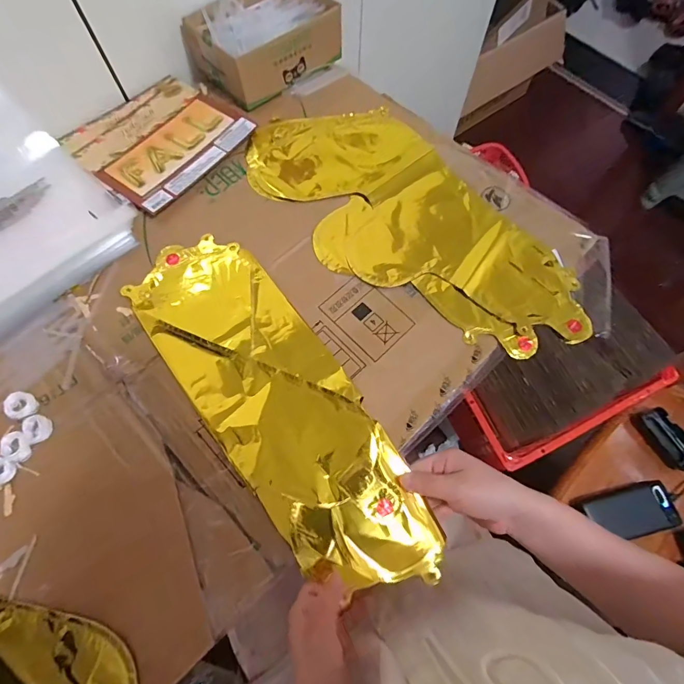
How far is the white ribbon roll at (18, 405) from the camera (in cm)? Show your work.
Opposite edges: (2, 405), (39, 405)
Real span ≈ 3.6 cm
Apparent span = 39 - 2 = 37 px
Focal length ≈ 390 px
Depth = focal length · real span / apparent span = 390 · 3.6 / 37 = 37.9 cm
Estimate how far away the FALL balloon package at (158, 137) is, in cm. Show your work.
Opposite edges: (109, 189), (216, 96)
Real span ≈ 19.1 cm
Apparent span = √((216 - 109)² + (189 - 96)²) = 142 px
Depth = focal length · real span / apparent span = 390 · 19.1 / 142 = 52.5 cm
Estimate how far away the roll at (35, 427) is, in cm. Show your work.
Opposite edges: (25, 436), (50, 419)
Real span ≈ 2.9 cm
Apparent span = √((50 - 25)² + (436 - 419)²) = 30 px
Depth = focal length · real span / apparent span = 390 · 2.9 / 30 = 37.7 cm
